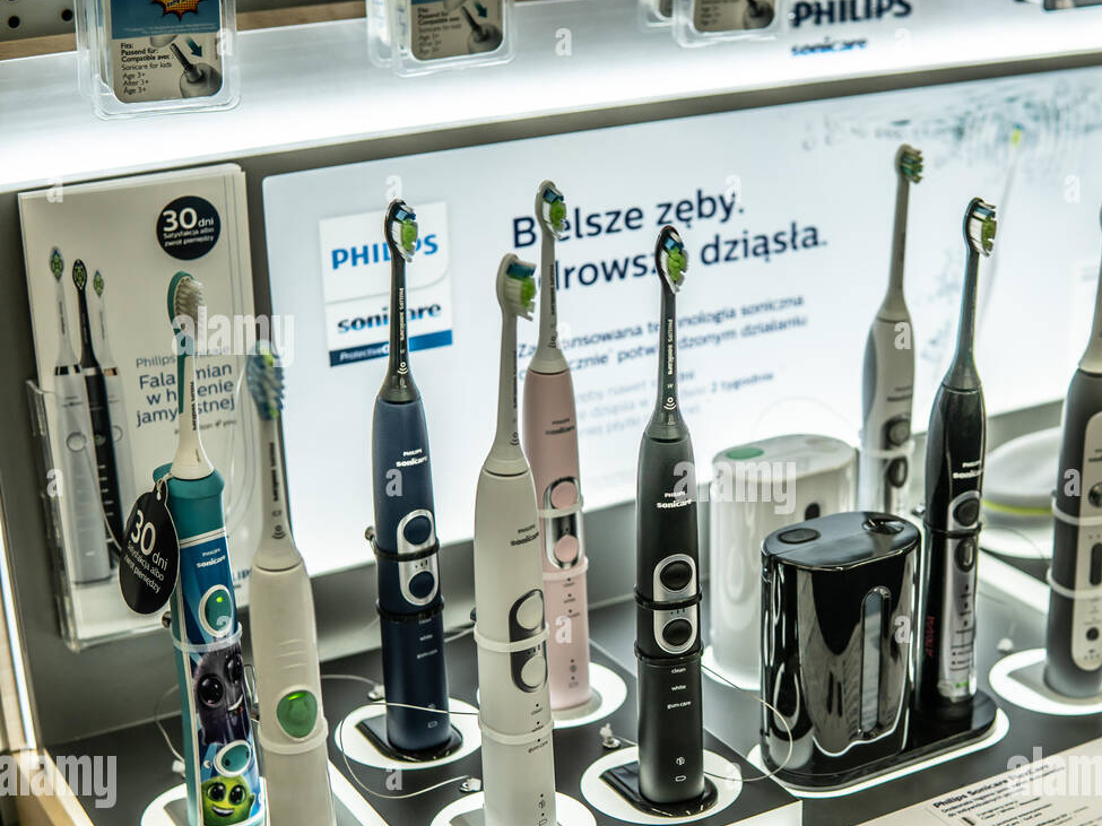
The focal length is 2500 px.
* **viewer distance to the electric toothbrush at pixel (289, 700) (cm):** 95
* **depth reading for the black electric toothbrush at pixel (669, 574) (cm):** 103
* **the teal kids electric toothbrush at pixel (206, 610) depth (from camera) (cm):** 103
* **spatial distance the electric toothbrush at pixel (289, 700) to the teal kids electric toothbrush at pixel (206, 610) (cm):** 10
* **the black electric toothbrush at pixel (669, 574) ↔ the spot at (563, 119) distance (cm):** 25
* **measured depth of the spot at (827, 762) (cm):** 111
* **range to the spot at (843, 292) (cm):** 129
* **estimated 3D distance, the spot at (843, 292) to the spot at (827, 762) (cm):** 29
